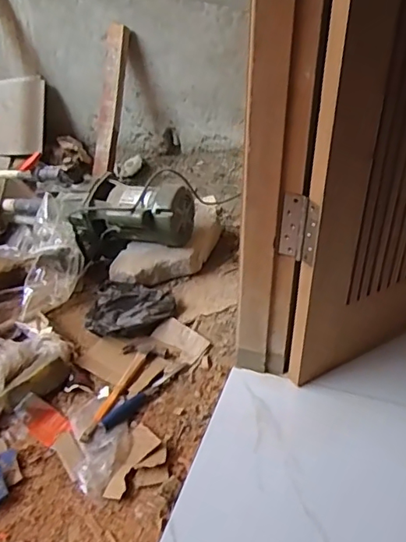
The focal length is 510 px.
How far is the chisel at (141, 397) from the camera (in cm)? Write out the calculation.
Opposite edges: (104, 431), (178, 363)
Real size ≈ 20.6 cm
Size in pixels = √((178 - 104)² + (431 - 363)²) = 100 px
Distance from the camera = focal length × real size / size in pixels = 510 × 20.6 / 100 = 105.1 cm
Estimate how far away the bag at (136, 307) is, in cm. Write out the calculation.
Opposite edges: (89, 308), (176, 314)
Real size ≈ 20.9 cm
Size in pixels = √((176 - 89)² + (314 - 308)²) = 87 px
Distance from the camera = focal length × real size / size in pixels = 510 × 20.9 / 87 = 122.5 cm
